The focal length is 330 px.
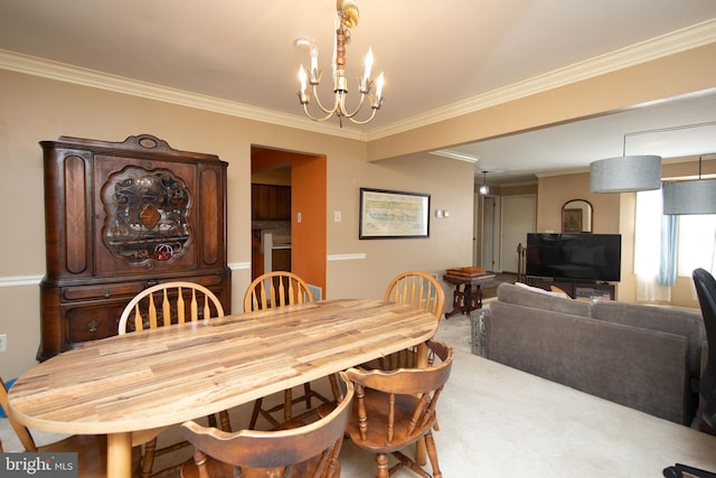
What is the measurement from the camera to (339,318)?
186cm

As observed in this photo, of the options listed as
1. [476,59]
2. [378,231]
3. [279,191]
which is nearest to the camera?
[476,59]

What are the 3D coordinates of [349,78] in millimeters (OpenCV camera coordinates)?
(-66, -1256, 2629)

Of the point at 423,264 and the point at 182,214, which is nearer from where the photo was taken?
the point at 182,214

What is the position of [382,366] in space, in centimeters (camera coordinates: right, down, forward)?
(16, 82, 216)

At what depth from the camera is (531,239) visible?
232 inches

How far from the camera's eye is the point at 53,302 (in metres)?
2.18

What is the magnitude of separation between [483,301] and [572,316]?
3.29 m

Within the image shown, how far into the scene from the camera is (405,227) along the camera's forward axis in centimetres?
459

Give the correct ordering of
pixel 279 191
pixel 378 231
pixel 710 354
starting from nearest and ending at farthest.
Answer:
pixel 710 354
pixel 378 231
pixel 279 191

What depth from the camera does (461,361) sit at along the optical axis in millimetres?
3105

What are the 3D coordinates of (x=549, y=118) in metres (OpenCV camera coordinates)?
(1.47, -0.92, 2.56)

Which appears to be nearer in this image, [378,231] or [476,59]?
[476,59]

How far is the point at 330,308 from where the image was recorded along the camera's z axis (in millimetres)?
2092

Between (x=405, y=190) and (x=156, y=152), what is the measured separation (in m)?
3.01

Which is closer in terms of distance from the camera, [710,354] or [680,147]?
[710,354]

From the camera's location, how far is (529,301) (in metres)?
2.82

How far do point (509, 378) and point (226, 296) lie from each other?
95.8 inches

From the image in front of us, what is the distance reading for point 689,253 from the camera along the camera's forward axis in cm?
535

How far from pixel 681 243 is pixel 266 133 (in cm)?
658

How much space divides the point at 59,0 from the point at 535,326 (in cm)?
371

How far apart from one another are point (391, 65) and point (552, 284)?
4.89 m

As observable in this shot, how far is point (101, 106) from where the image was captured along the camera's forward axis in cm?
262
